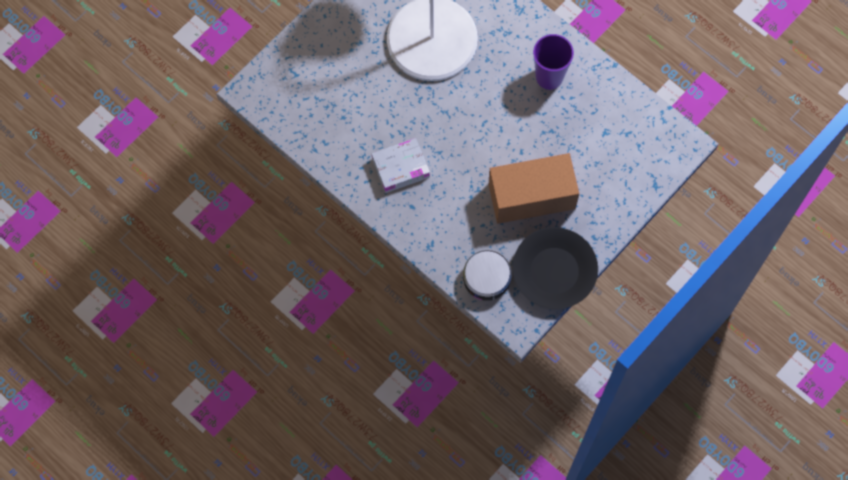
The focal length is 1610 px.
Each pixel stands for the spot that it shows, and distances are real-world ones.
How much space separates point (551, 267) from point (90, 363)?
1208 mm

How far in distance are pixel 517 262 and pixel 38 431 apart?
4.133 ft

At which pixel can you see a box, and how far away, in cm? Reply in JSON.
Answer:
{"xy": [400, 165], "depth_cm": 288.2}

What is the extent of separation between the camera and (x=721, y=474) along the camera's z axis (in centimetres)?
345.3

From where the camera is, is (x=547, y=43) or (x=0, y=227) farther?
(x=0, y=227)

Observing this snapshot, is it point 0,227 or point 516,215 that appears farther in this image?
point 0,227

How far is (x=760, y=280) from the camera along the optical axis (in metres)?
3.589

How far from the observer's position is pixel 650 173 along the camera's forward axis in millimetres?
2903

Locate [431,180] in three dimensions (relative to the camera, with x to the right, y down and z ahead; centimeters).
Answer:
(1.4, -10.8, 290.2)

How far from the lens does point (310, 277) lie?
360.0 cm

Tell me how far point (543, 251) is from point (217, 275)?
39.80 inches

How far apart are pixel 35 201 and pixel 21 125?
0.193 metres

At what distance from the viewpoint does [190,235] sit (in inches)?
143.06

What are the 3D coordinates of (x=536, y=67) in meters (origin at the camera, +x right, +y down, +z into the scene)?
(0.202, -0.310, 2.885)

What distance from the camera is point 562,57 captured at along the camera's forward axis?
292.4cm

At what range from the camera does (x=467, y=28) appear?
2977 mm

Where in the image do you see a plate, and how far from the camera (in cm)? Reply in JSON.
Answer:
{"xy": [555, 268], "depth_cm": 284.3}

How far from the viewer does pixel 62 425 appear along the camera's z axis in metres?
3.498

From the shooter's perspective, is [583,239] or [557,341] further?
[557,341]
